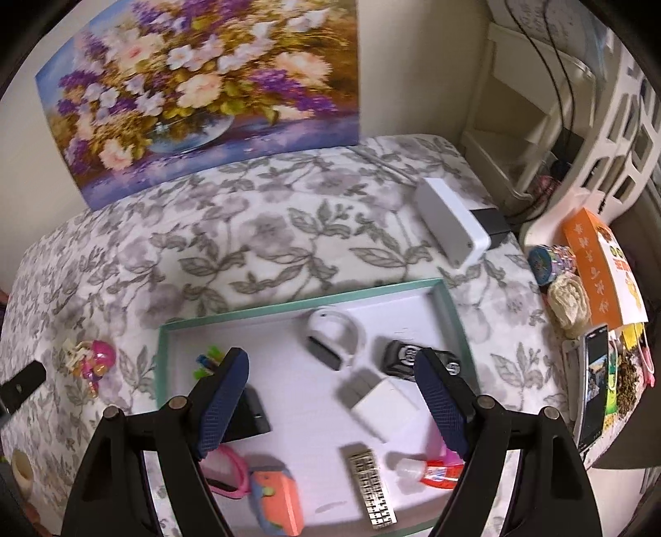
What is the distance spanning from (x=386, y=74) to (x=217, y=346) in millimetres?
491

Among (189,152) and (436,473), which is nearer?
(436,473)

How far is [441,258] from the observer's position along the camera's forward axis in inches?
10.94

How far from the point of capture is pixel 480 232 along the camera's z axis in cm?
23.6

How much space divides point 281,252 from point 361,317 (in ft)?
0.382

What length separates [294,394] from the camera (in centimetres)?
21.3

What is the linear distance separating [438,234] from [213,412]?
0.289m

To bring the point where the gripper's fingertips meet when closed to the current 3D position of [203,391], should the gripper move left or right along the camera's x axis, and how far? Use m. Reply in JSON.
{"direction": "left", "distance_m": 0.046}

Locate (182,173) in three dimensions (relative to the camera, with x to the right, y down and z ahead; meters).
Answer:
(-0.261, -0.197, 0.366)

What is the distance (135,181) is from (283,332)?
41.8 centimetres

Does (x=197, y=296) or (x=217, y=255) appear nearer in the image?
(x=197, y=296)

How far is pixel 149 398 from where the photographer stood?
0.208 m

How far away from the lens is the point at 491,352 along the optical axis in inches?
8.80

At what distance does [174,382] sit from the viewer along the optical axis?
21.3cm

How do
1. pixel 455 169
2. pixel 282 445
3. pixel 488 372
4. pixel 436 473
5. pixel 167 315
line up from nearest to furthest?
pixel 436 473 < pixel 282 445 < pixel 488 372 < pixel 167 315 < pixel 455 169

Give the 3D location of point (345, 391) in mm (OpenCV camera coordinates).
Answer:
(14, 96, 213)

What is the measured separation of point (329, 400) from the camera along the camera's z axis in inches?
8.26

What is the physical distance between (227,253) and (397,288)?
0.656 ft

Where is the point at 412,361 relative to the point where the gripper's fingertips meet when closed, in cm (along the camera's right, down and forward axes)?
(6.7, 2.8, 6.7)

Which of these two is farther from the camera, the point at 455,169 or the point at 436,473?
the point at 455,169

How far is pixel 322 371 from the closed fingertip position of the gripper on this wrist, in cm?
10.3

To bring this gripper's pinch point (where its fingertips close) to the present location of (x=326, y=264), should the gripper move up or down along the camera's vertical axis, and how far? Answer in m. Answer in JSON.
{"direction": "up", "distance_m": 0.058}

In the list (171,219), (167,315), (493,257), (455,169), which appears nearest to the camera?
(167,315)

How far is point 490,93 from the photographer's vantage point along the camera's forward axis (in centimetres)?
33.4

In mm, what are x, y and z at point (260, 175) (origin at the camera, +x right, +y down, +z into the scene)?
(-104, -165, 351)

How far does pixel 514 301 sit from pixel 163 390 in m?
0.401

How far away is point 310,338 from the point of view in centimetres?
20.7
